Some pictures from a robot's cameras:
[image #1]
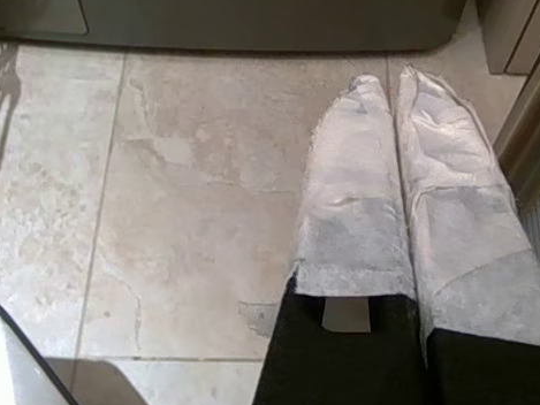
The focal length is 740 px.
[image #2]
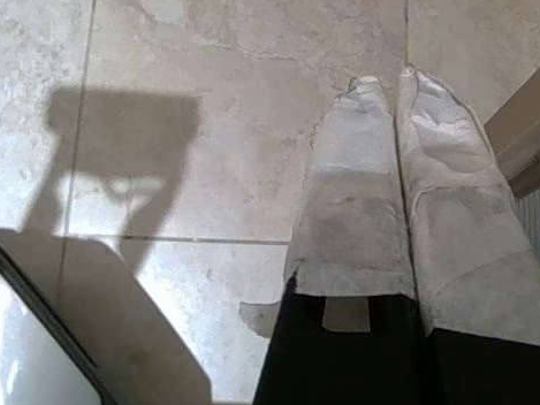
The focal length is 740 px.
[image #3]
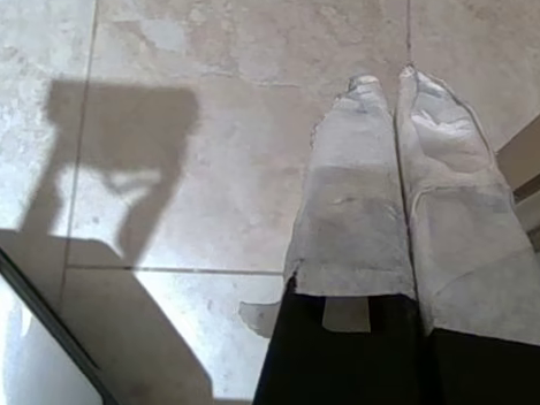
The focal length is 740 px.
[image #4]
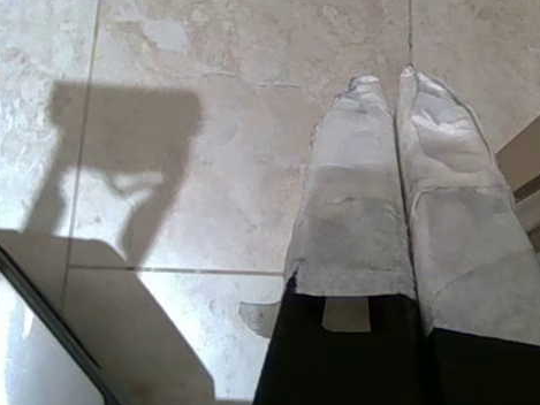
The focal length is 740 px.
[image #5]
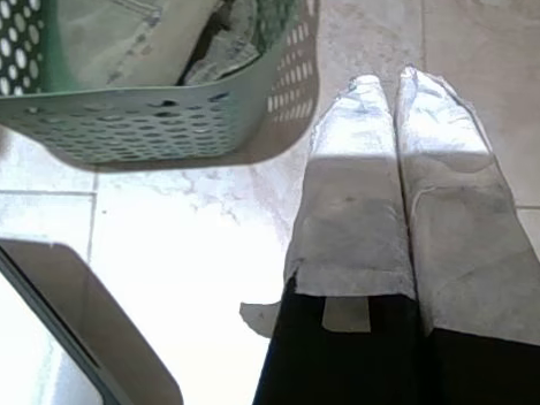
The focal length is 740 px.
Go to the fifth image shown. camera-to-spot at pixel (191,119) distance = 21.1 inches
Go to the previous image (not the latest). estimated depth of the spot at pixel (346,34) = 31.1 inches
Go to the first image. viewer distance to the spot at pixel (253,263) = 33.1 inches
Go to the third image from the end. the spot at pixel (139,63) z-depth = 30.9 inches
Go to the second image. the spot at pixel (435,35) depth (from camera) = 31.0 inches
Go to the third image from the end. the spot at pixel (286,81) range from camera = 30.8 inches
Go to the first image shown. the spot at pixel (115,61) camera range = 37.4 inches
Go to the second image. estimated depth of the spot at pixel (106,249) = 29.5 inches
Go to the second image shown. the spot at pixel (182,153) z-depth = 30.1 inches
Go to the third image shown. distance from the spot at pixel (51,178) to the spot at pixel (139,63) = 5.8 inches
